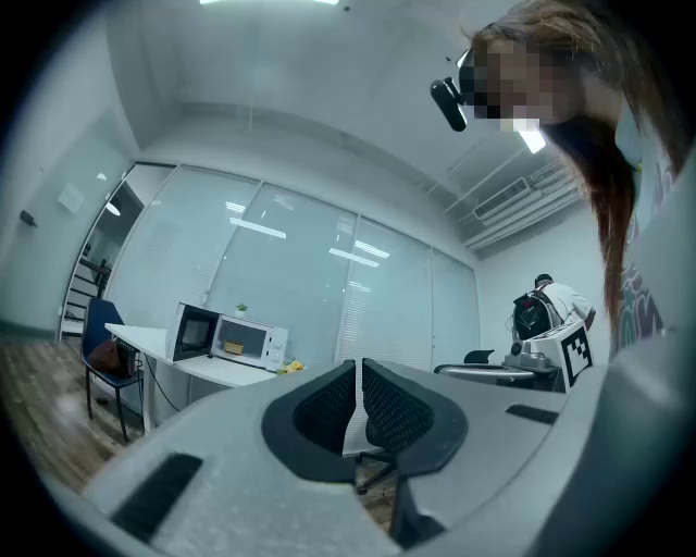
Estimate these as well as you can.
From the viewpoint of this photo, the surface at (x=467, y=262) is 2.34 meters away.
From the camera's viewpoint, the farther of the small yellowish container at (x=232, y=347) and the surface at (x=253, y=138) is the surface at (x=253, y=138).
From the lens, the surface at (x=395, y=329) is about 1.51 meters away.
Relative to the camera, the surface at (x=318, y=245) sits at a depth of 1.45 meters.
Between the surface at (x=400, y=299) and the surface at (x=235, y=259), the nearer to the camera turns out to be the surface at (x=235, y=259).
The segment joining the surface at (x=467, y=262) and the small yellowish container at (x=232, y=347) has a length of 3.04 meters.
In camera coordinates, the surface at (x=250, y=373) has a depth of 0.67 meters.
